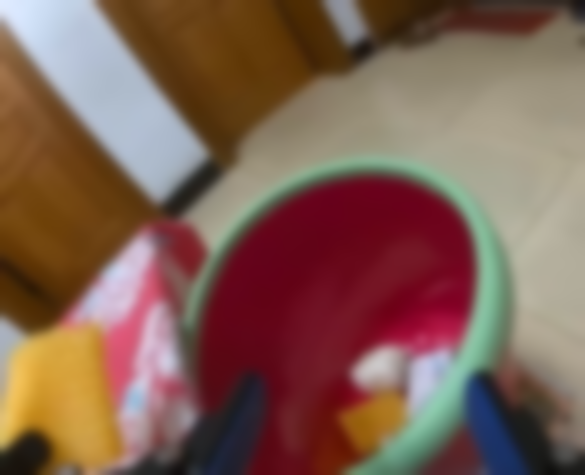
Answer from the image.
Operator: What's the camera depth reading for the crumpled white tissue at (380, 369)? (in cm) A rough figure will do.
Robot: Somewhere near 40 cm.
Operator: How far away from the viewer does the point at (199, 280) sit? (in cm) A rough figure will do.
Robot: Looks like 32 cm.
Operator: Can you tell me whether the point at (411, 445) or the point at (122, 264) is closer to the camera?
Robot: The nearer one is the point at (411, 445).
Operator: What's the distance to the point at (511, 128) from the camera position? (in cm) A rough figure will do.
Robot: Depth: 104 cm.
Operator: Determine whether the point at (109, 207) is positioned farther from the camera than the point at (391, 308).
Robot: Yes.
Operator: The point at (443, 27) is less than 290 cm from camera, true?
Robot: Yes.
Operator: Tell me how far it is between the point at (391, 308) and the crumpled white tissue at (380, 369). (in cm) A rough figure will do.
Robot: I'd say 7 cm.
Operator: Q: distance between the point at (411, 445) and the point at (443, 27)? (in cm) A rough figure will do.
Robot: My estimate is 246 cm.
